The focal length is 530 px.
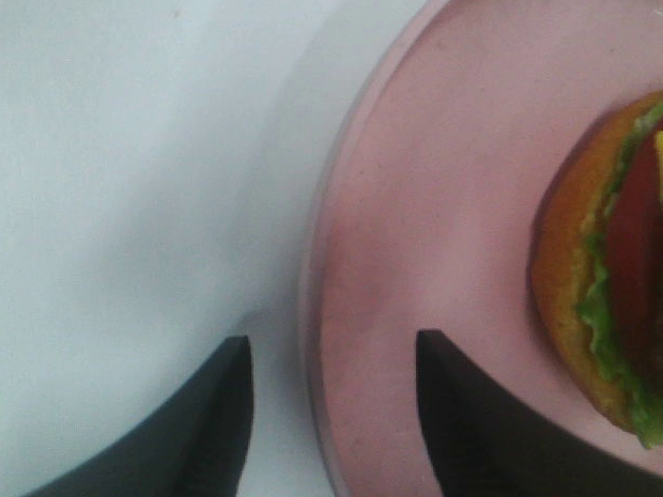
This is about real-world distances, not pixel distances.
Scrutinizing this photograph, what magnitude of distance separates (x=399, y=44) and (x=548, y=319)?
87mm

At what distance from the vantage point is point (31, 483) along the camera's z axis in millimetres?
133

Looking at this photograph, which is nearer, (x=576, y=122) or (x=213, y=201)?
(x=213, y=201)

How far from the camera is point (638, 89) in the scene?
0.545ft

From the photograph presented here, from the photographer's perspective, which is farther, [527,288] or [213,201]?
[527,288]

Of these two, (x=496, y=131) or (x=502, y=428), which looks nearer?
(x=502, y=428)

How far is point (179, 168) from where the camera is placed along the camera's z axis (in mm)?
137

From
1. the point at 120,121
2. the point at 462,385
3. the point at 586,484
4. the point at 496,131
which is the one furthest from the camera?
the point at 496,131

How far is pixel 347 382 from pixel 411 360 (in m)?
0.021

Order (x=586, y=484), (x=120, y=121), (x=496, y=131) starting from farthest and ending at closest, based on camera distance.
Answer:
(x=496, y=131) → (x=120, y=121) → (x=586, y=484)

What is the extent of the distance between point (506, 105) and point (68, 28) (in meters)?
0.120

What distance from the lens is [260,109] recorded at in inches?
5.63

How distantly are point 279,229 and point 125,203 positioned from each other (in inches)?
1.58

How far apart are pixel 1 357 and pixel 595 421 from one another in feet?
0.572

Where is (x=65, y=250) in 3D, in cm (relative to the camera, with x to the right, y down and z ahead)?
(-6.4, 0.0, 13.0)

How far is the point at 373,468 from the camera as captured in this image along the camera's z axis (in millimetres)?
155

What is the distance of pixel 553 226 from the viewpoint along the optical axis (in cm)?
14.8

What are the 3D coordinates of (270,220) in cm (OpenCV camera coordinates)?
(-1.7, -0.8, 14.7)

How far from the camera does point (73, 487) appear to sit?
6.5 cm

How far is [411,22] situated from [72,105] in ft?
0.300

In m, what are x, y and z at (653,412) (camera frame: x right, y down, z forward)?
(0.080, 0.041, 0.136)

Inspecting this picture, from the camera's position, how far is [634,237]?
0.419ft

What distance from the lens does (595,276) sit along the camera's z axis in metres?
0.136
